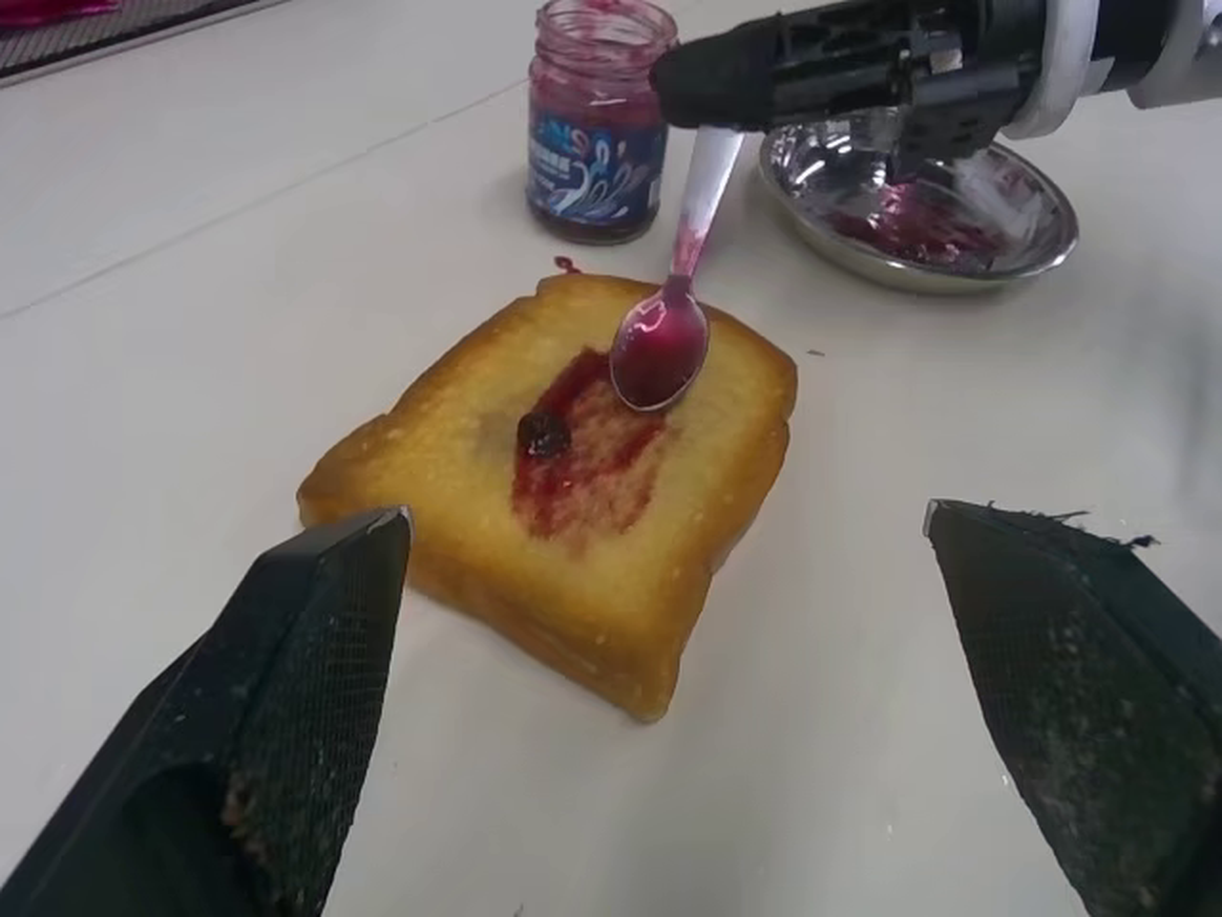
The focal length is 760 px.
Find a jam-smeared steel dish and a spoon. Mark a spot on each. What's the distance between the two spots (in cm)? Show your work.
Jam-smeared steel dish: pixel (919, 203), depth ≈ 35.3 cm
Spoon: pixel (671, 327), depth ≈ 21.3 cm
Difference in the image plane ≈ 15.5 cm
Depth difference = 35.3 - 21.3 = 14.0 cm
Distance = √(difference in the image plane² + depth difference²) = √(15.5² + 14.0²) = 20.9 cm
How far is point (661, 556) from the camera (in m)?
0.192
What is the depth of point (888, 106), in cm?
21.9
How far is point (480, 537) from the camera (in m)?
0.193
